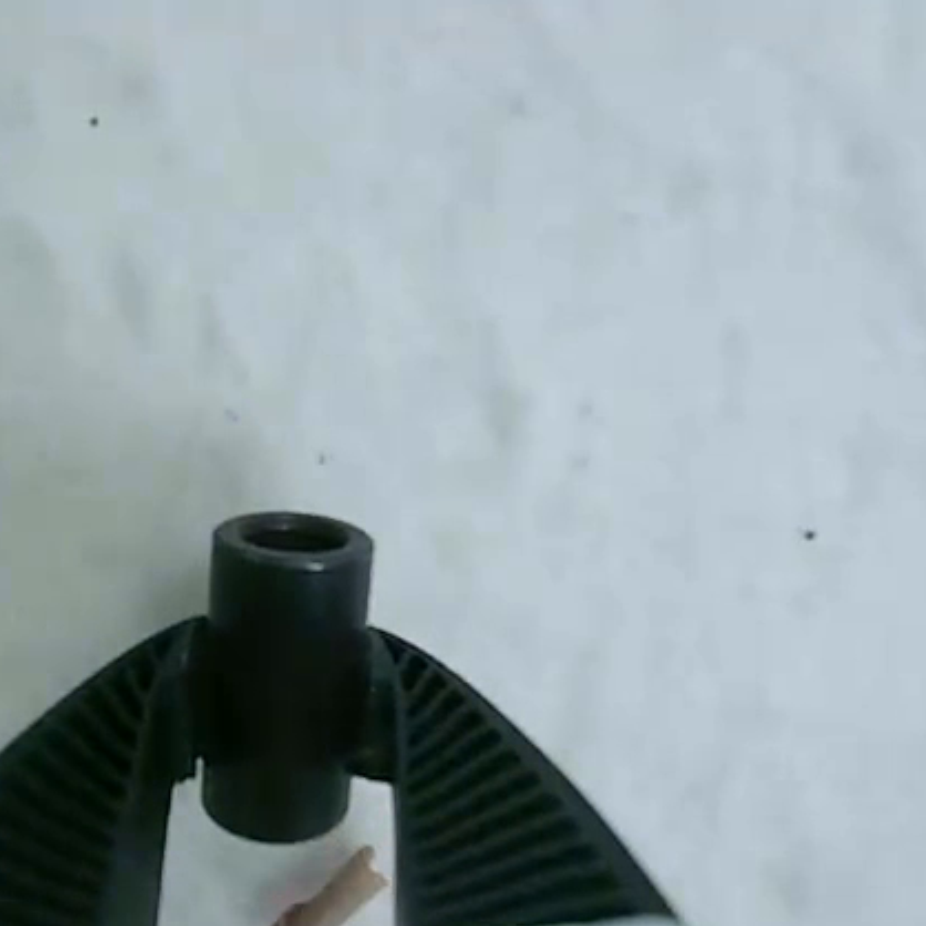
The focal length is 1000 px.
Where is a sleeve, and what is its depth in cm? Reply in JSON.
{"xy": [286, 588], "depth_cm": 11.0}
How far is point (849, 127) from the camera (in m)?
0.129
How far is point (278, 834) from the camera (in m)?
0.120
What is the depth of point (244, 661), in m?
0.114
